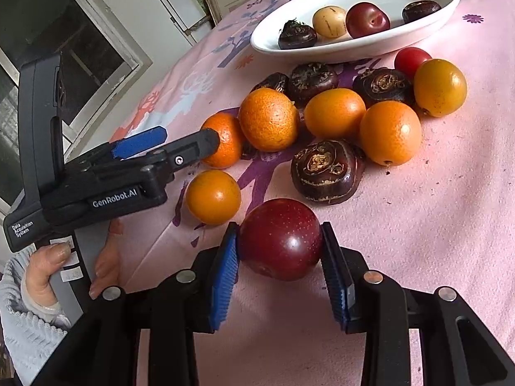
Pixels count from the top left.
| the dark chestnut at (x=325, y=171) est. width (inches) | 1.6 |
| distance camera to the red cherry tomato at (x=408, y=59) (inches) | 6.2 |
